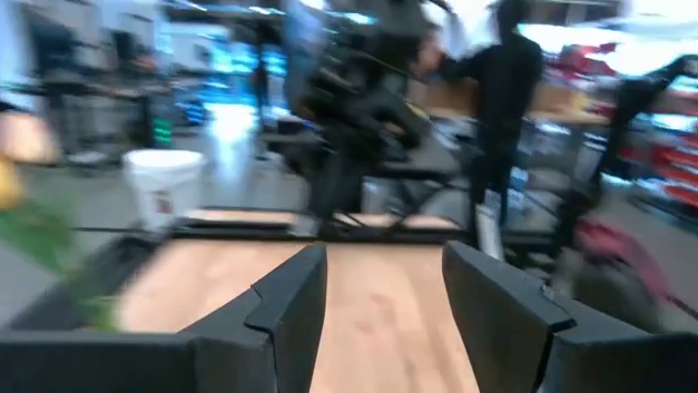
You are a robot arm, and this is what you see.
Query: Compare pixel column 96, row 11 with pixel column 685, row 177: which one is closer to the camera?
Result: pixel column 685, row 177
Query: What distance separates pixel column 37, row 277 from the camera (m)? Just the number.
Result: 2.32
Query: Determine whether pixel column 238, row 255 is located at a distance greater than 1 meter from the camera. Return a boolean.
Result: False
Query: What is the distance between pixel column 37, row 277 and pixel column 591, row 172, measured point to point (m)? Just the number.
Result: 3.03
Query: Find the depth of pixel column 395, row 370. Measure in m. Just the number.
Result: 0.51
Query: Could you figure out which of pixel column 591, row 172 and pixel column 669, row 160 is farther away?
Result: pixel column 669, row 160
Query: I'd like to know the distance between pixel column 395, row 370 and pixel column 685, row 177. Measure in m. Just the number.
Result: 4.18
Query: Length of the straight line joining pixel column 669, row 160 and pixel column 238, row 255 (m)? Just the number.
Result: 4.30
